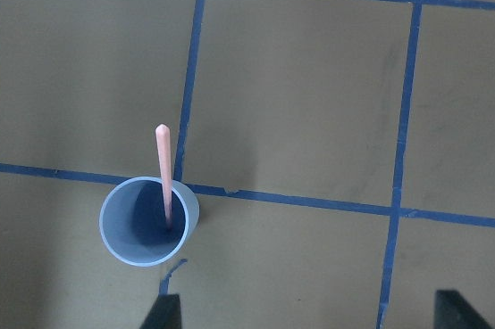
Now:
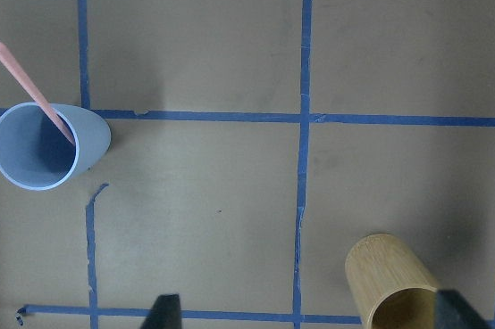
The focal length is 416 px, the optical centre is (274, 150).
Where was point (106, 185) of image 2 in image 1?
[185, 260]
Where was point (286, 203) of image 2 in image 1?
[369, 298]
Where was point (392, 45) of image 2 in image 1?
[486, 149]
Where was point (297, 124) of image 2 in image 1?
[387, 217]
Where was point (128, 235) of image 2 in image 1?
[199, 317]
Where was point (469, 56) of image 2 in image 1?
out of view
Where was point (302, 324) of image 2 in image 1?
out of view
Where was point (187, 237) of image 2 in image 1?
[261, 325]
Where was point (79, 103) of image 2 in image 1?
[172, 176]
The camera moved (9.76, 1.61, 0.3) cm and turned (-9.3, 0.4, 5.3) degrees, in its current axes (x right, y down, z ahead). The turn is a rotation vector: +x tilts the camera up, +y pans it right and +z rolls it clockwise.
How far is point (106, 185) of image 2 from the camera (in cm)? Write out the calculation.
In image 1: (185, 260)
Lens distortion: small
Corrected for the turn = (185, 260) rotated by (9.3, -0.4, -5.3) degrees = (192, 198)
Parallax in x = 192 - 106 = 86 px
Pixels from centre = 192 - 274 = -82 px
Depth = (focal length * move right - pixels from centre * move ahead) / parallax = (416 * 9.76 - (-82) * 0.3) / 86 = (4060.16 - (-24.6)) / 86 = 4084.76 / 86 = 47.5 cm
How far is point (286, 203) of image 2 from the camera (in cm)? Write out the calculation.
In image 1: (369, 298)
Lens distortion: small
Corrected for the turn = (369, 298) rotated by (9.3, -0.4, -5.3) degrees = (372, 217)
Parallax in x = 372 - 286 = 86 px
Pixels from centre = 372 - 274 = 98 px
Depth = (focal length * move right - pixels from centre * move ahead) / parallax = (416 * 9.76 - 98 * 0.3) / 86 = (4060.16 - 29.4) / 86 = 4030.76 / 86 = 46.9 cm
